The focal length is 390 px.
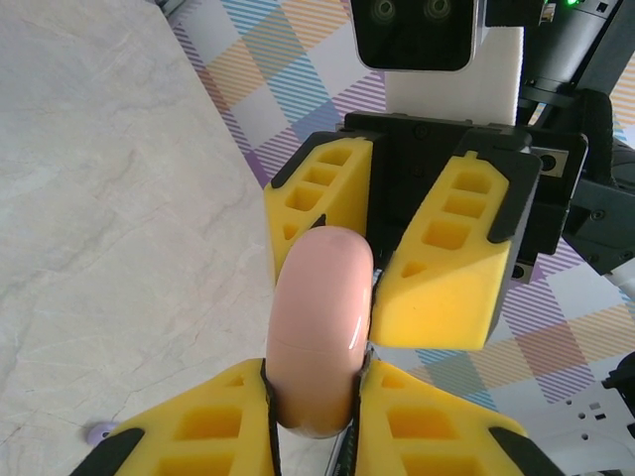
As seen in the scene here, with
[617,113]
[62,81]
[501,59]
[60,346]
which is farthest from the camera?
[617,113]

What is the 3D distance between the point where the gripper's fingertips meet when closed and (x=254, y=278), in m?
0.456

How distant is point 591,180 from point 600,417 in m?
0.291

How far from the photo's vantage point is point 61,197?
0.343 meters

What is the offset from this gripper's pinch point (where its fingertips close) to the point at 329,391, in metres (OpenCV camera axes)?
(0.003, -0.005, -0.016)

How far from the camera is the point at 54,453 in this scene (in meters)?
0.259

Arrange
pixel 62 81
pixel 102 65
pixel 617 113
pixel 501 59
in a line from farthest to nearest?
1. pixel 617 113
2. pixel 102 65
3. pixel 62 81
4. pixel 501 59

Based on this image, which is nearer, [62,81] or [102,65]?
[62,81]

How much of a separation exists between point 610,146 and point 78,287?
1.240 feet

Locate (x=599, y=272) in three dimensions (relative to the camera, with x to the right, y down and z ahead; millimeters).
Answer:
(170, 19, 228)

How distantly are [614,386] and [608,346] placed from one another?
14.83 inches

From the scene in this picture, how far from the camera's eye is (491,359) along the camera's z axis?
0.722 metres

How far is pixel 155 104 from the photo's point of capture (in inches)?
20.36

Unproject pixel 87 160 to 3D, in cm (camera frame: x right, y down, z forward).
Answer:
(-22.4, -7.9, 38.6)

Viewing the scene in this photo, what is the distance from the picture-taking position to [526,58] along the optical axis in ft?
0.589

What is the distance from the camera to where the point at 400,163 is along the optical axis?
0.512 ft

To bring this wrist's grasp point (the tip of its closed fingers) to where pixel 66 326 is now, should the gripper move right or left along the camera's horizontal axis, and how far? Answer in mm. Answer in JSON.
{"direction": "left", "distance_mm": 192}

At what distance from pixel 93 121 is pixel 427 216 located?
42.4cm

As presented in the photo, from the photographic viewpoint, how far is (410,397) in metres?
0.072

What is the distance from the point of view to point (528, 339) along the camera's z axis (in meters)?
0.691

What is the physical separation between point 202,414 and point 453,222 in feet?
0.247

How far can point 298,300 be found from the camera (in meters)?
0.078

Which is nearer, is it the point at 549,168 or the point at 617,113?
the point at 549,168

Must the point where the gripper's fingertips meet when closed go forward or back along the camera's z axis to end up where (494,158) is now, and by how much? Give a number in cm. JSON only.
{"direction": "forward", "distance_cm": 2.6}

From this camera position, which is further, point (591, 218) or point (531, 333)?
point (531, 333)

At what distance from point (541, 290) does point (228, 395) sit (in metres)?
0.716

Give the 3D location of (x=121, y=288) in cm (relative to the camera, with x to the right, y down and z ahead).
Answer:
(-17.5, 4.5, 35.7)
